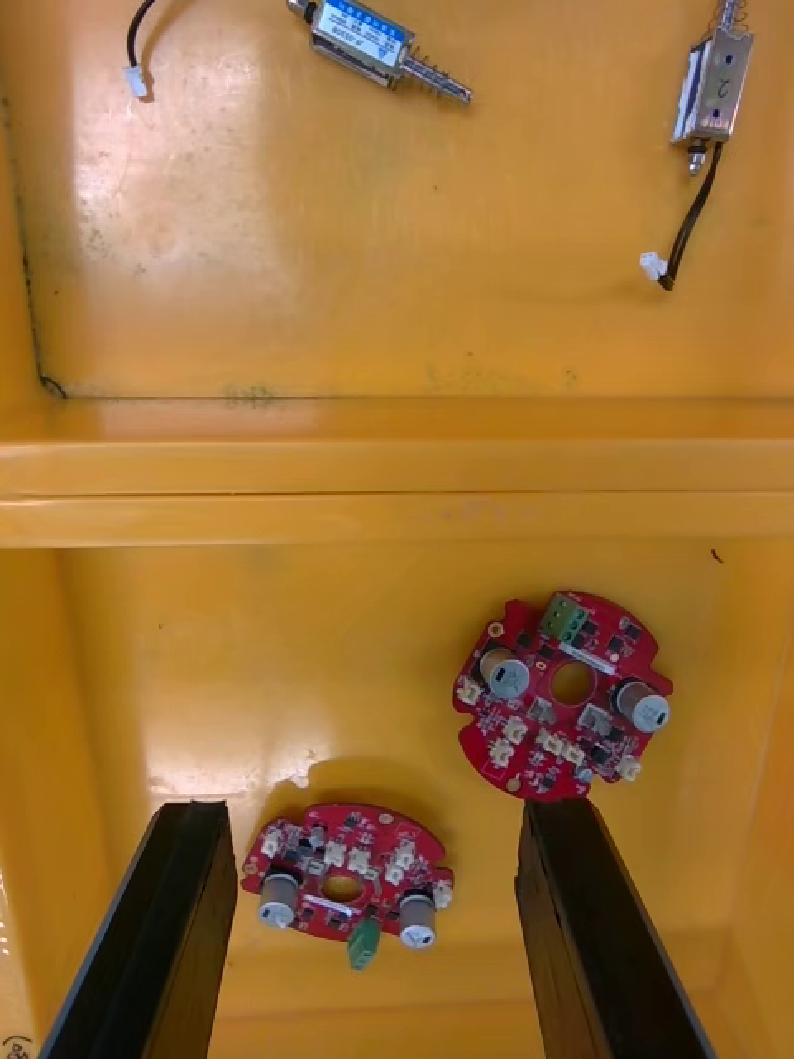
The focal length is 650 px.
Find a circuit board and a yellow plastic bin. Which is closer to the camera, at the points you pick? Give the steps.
Circuit board: pixel (528, 737), depth ~ 26.7 cm
Yellow plastic bin: pixel (273, 399), depth ~ 23.9 cm
Depths: 23.9 < 26.7
Answer: yellow plastic bin
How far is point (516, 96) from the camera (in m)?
0.215
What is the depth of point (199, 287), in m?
0.227
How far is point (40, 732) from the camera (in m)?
0.238
